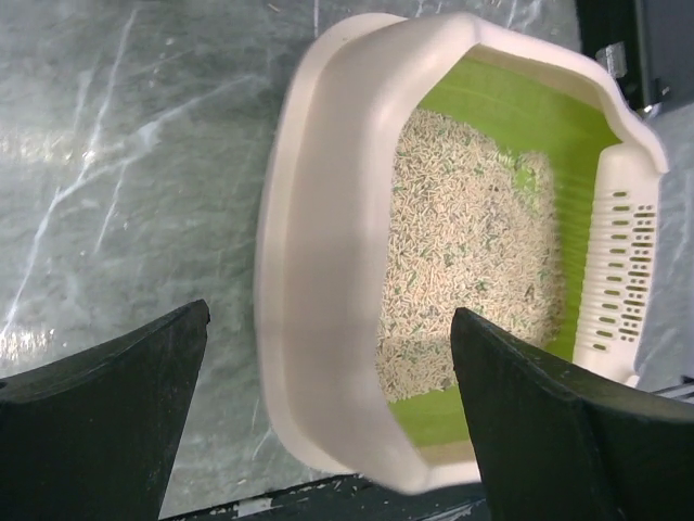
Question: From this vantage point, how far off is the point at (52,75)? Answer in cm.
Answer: 24.1 cm

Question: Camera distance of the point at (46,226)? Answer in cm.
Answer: 24.7 cm

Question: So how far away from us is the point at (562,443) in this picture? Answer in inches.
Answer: 2.8 in

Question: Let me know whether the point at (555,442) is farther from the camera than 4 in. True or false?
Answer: false

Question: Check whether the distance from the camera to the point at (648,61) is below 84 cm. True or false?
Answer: true

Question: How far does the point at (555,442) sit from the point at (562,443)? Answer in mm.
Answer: 3 mm

